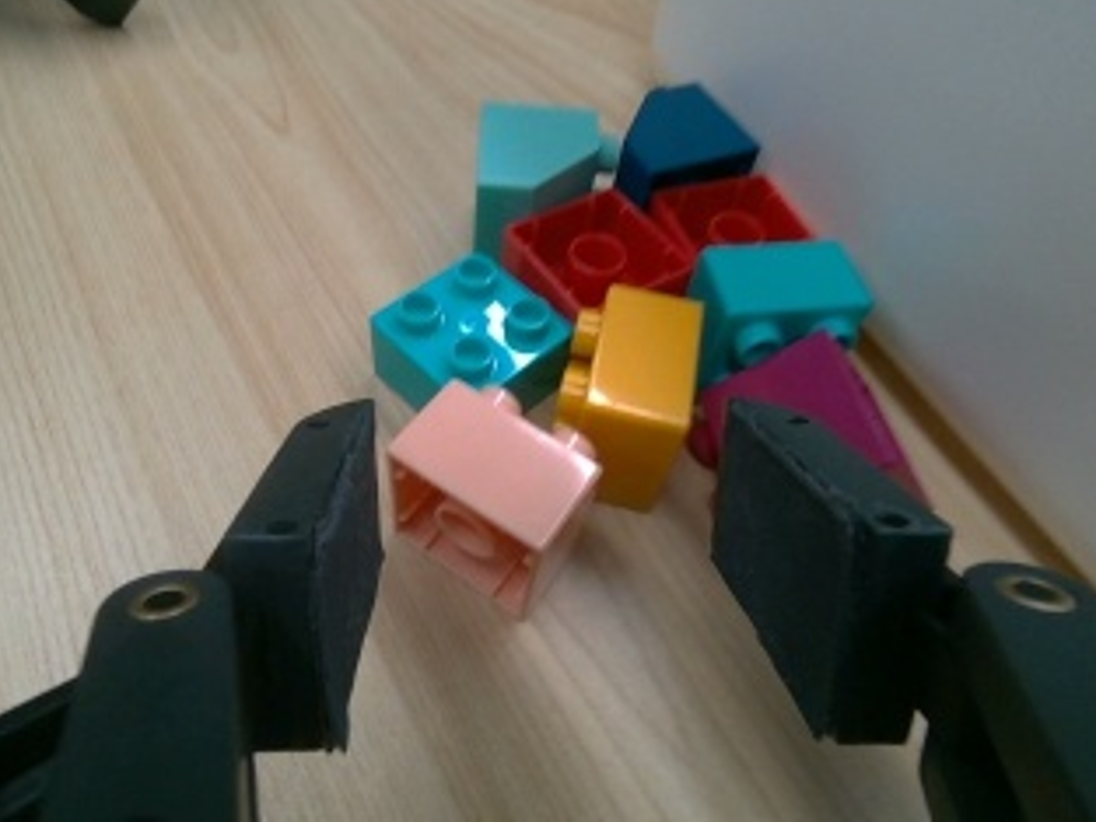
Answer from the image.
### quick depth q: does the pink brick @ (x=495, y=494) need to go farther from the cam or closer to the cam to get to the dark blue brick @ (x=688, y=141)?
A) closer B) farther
B)

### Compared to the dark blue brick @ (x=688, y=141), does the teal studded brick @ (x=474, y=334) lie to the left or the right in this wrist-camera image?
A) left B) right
A)

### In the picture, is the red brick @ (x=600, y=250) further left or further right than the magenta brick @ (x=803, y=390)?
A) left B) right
A)

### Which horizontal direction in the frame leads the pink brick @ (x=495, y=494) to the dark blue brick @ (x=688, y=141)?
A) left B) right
B)

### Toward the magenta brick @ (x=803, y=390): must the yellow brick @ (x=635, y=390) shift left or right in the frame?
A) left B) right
B)

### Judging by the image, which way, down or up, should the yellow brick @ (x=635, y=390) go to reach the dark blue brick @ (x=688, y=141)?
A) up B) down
A)

